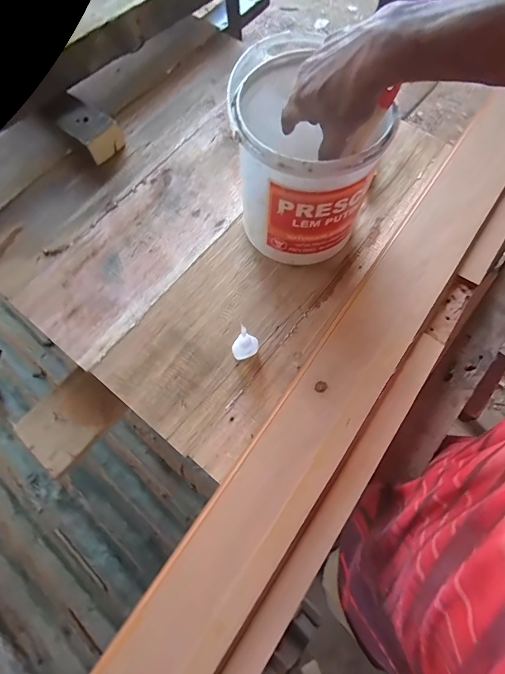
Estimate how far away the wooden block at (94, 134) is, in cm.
59.8
